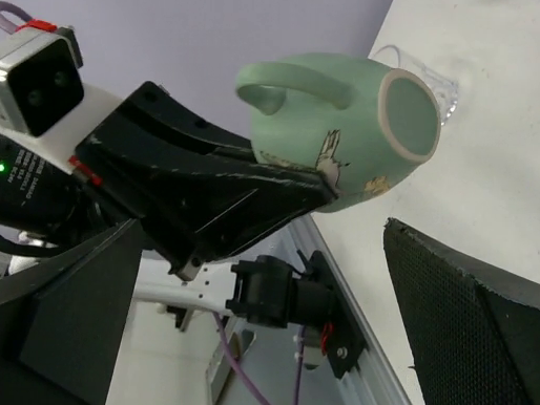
Is the mug at <351, 119> sitting left or right of the fingertips?
Right
Along the approach direction, how far is the mug at <351, 119> past the fingertips? Roughly is fine.
5 cm
